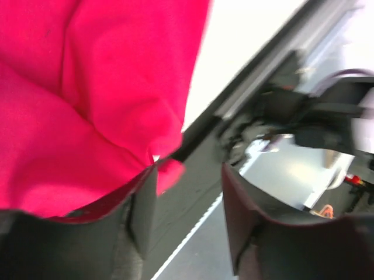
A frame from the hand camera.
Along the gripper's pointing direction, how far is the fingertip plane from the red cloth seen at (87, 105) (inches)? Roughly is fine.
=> Still 3 in.
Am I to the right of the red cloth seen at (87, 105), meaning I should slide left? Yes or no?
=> Yes
